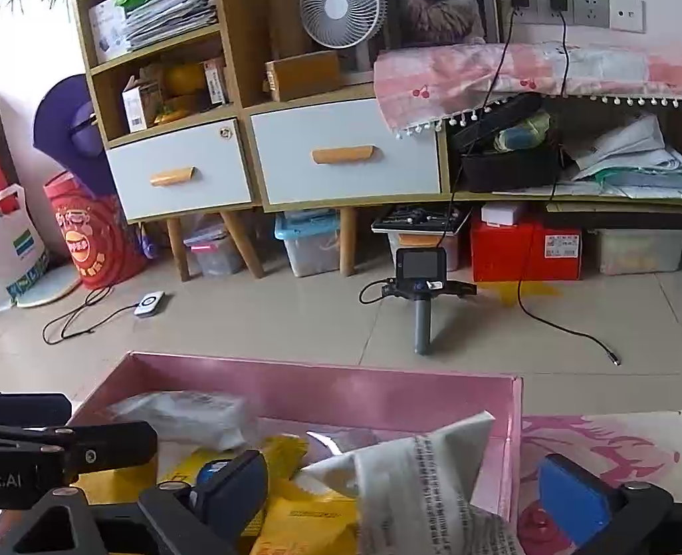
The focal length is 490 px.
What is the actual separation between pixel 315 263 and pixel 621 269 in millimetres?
686

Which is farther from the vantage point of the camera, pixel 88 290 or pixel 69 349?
pixel 88 290

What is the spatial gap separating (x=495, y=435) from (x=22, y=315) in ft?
5.162

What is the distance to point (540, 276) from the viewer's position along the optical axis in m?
0.958

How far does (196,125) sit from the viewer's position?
99.4cm

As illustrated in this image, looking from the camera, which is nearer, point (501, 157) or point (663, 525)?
point (663, 525)

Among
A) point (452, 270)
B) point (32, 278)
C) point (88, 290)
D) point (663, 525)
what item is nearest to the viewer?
point (663, 525)

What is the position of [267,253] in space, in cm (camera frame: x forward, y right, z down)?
(122.9, -18.4, -6.0)

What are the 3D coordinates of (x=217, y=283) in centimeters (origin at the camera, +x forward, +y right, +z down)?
(121.4, -31.1, 1.1)

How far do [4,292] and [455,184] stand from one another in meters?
1.492

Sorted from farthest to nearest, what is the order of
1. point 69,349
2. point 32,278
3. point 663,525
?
point 32,278
point 69,349
point 663,525

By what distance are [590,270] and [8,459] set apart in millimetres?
1051

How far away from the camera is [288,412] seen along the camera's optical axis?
28.6 centimetres

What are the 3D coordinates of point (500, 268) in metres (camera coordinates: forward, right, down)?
(0.970, 0.323, -0.022)

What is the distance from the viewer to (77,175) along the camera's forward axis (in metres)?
1.156

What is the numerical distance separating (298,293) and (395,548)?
96.8 centimetres

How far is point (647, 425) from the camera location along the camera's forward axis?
232mm

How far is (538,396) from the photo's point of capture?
703 mm

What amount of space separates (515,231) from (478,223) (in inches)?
3.06

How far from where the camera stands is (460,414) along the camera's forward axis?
0.247m

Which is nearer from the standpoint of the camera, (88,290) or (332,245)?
(332,245)

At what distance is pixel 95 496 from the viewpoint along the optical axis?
196 millimetres

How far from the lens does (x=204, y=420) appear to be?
24.2 cm
